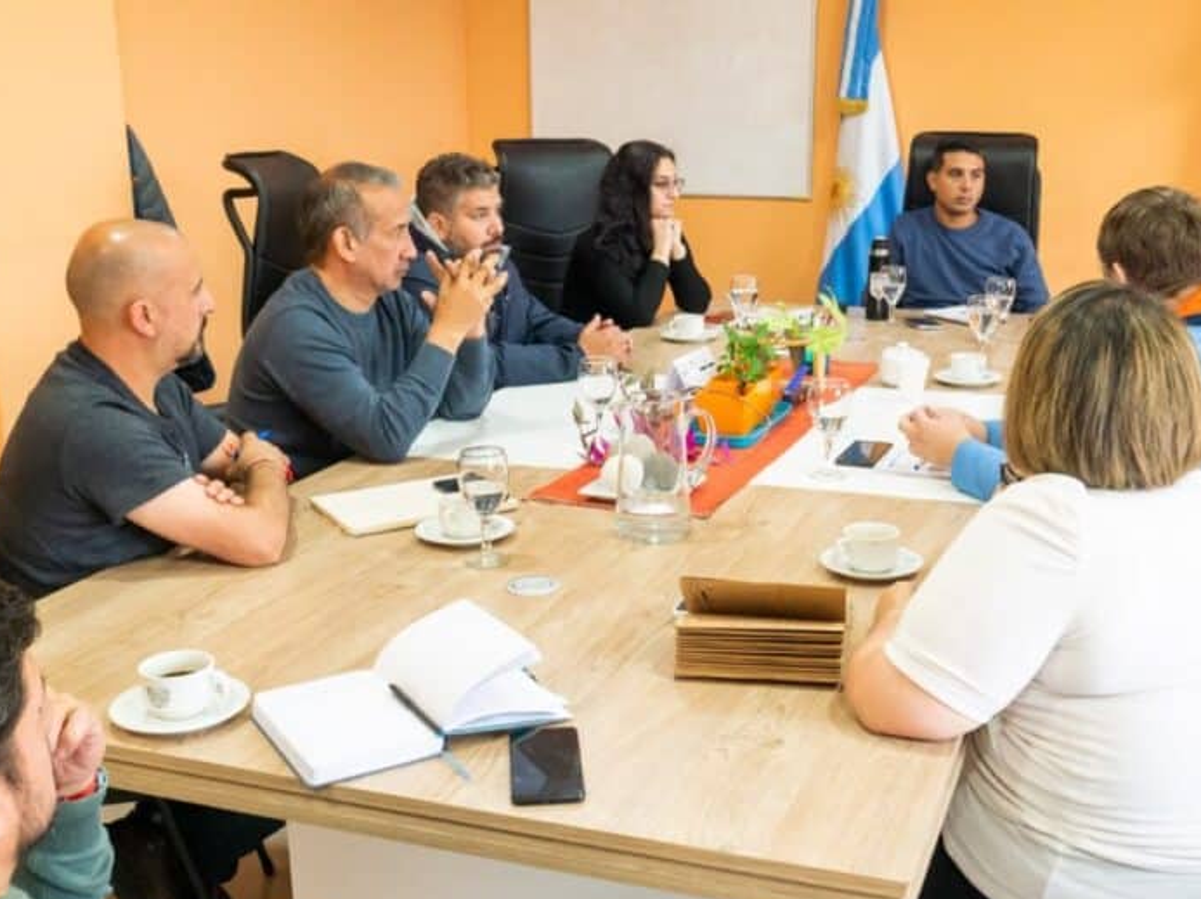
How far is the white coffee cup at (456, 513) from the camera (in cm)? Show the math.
Edge pixels: (456, 492), (456, 540)
Actual size: about 7.4 cm
Apparent size = 540 - 492 = 48 px
Focal length: about 1400 px
Depth = focal length * actual size / apparent size = 1400 * 7.4 / 48 = 215.8 cm
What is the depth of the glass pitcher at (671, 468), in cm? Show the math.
Edge pixels: (671, 392), (660, 543)
Actual size: about 23.4 cm
Apparent size = sqrt((671 - 660)^2 + (543 - 392)^2) = 151 px
Depth = focal length * actual size / apparent size = 1400 * 23.4 / 151 = 217.0 cm
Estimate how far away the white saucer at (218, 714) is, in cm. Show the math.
Edge pixels: (107, 716), (251, 696)
Actual size: about 16.2 cm
Apparent size = sqrt((251 - 107)^2 + (716 - 696)^2) = 145 px
Depth = focal length * actual size / apparent size = 1400 * 16.2 / 145 = 156.4 cm
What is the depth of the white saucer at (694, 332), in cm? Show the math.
Edge pixels: (660, 330), (721, 330)
Actual size: about 16.2 cm
Apparent size = 721 - 660 = 61 px
Depth = focal length * actual size / apparent size = 1400 * 16.2 / 61 = 371.8 cm
